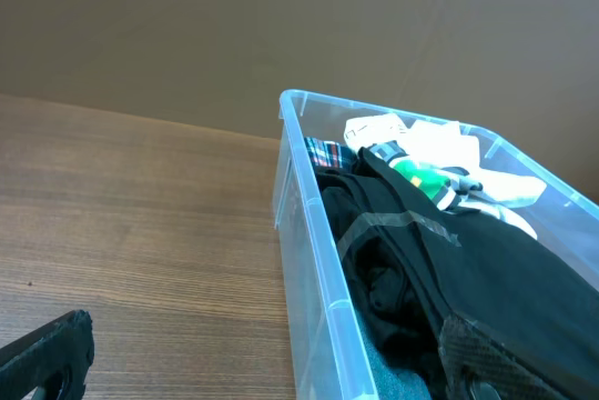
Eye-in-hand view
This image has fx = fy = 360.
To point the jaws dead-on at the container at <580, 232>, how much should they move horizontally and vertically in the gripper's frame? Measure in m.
The alignment correction needed for the container at <580, 232> in the gripper's frame is 0.274 m to the right and 0.090 m down.

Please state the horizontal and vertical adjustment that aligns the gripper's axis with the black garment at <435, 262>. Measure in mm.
Move 92 mm to the right and 45 mm down.

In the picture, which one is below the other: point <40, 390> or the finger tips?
In the picture, point <40, 390> is below the finger tips.

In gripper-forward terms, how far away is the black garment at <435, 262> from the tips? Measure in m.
Approx. 0.091 m.

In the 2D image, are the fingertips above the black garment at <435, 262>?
No.

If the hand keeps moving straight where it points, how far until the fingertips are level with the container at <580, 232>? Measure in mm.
Something like 199 mm.

